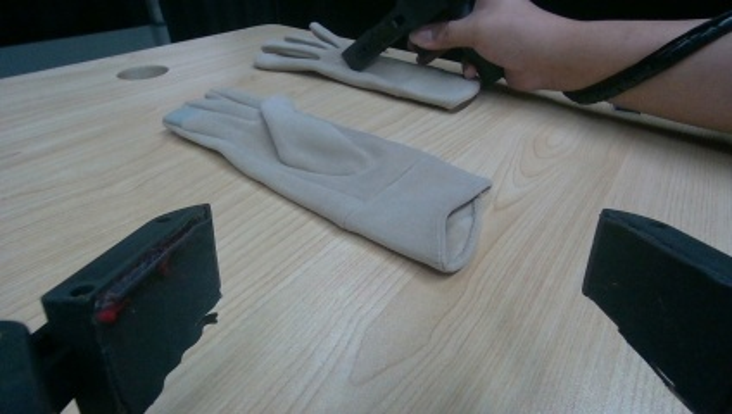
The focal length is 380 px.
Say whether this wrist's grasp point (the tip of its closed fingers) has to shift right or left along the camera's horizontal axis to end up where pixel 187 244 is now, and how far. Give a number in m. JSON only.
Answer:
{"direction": "left", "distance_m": 0.047}

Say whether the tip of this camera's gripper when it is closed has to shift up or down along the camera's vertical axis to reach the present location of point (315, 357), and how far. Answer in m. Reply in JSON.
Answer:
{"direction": "down", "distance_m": 0.049}

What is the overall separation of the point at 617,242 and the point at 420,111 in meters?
0.259

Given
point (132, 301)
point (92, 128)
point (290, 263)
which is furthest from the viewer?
point (92, 128)

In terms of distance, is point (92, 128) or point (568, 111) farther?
point (568, 111)

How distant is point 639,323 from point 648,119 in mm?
317

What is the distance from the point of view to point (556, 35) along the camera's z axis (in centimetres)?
29.2

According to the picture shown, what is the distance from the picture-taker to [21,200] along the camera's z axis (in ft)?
0.697

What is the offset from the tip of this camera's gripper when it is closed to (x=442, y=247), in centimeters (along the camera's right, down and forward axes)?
(2.8, 1.2, 7.2)

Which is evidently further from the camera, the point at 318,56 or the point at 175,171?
the point at 318,56

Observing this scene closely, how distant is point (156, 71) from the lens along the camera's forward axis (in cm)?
40.4

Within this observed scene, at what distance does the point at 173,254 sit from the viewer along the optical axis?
2.88 inches

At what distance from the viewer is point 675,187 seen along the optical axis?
235mm

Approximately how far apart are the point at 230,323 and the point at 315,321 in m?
0.034

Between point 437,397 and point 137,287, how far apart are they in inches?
4.12

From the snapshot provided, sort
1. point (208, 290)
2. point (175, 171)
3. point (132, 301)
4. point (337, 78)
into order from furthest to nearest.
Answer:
point (337, 78) → point (175, 171) → point (208, 290) → point (132, 301)

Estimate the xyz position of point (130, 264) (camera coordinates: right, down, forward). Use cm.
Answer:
(-4.1, 1.0, 6.5)

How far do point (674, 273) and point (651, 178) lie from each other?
222 millimetres

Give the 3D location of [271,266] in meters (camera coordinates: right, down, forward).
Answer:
(-0.044, 0.028, 0.176)

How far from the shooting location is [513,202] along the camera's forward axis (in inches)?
8.67

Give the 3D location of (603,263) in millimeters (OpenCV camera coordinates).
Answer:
(54, 13, 85)

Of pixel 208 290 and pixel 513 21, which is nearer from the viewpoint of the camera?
pixel 208 290

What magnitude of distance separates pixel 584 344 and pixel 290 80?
1.119ft

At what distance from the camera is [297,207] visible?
0.213 m

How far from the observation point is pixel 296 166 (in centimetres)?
24.8

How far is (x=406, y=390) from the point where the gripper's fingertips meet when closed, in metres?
0.059

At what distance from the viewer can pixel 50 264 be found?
17.3cm
